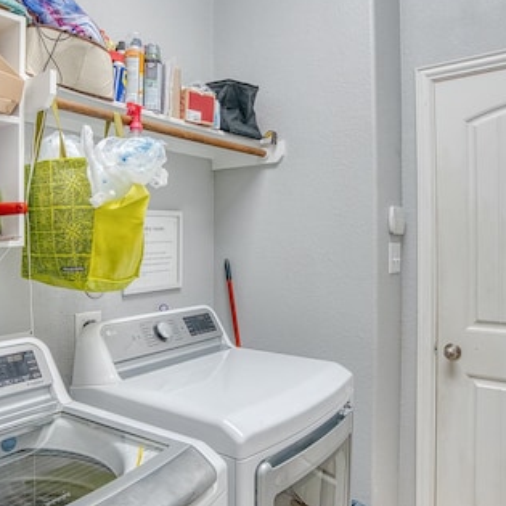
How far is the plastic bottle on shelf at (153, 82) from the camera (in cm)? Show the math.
Edge pixels: (155, 44), (153, 113)
True span ~ 24.9 cm
Span in the image = sqrt((155 - 153)**2 + (113 - 44)**2) = 69 px
Focal length ~ 490 px
Distance from the camera = focal length * true span / span in the image = 490 * 24.9 / 69 = 176.8 cm
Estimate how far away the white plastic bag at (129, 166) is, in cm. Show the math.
Edge pixels: (86, 171), (168, 171)
True span ~ 20.3 cm
Span in the image = 168 - 86 = 82 px
Distance from the camera = focal length * true span / span in the image = 490 * 20.3 / 82 = 121.3 cm
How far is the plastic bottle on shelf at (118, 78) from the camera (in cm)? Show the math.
Edge pixels: (117, 47), (121, 102)
True span ~ 18.7 cm
Span in the image = sqrt((121 - 117)**2 + (102 - 47)**2) = 55 px
Distance from the camera = focal length * true span / span in the image = 490 * 18.7 / 55 = 166.6 cm
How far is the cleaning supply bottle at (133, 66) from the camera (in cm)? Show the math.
Edge pixels: (134, 35), (134, 103)
True span ~ 23.7 cm
Span in the image = 103 - 35 = 68 px
Distance from the camera = focal length * true span / span in the image = 490 * 23.7 / 68 = 170.8 cm
